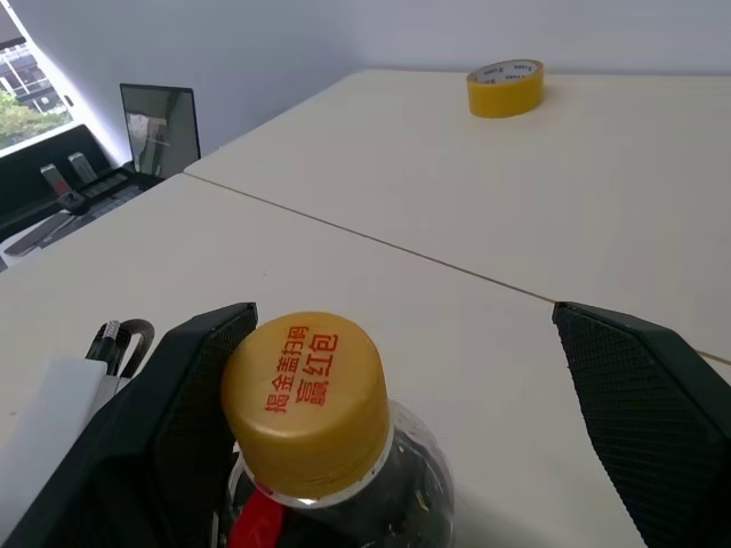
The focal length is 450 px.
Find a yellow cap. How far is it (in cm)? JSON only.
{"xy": [303, 387], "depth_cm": 7.6}
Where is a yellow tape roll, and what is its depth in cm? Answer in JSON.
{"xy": [506, 88], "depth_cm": 48.2}
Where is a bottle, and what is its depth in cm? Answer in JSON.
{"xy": [336, 451], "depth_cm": 7.6}
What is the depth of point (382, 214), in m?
0.406
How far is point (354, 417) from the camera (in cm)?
7.6
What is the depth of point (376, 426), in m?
0.082
